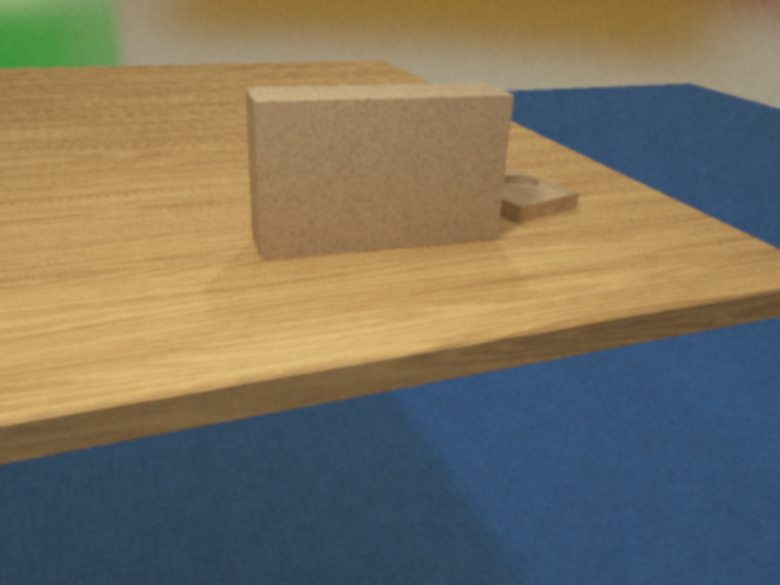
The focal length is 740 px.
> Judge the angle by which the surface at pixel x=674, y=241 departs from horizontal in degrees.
0°.
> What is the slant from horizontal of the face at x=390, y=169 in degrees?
90°.
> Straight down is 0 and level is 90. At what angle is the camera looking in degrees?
63°.
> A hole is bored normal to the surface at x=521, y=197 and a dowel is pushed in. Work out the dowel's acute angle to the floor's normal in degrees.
1°.
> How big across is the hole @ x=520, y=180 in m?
0.04 m.
